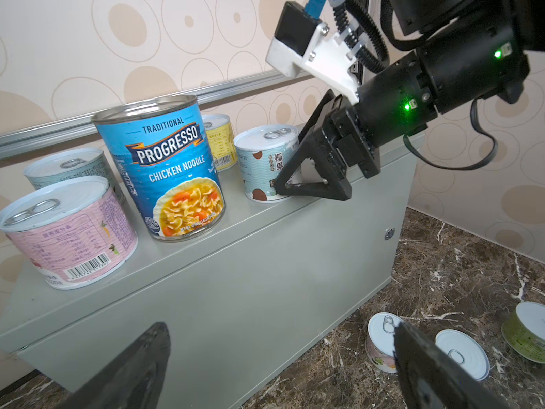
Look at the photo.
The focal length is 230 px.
Could you estimate how far the point at 491,45 is from the camera?
Answer:
0.145 metres.
Depth reading at the point at 286,275?
Answer:
0.325 metres.
From the camera's point of view, is the point at 281,380 more than 0.7 metres away? True or false?
Answer:
False.
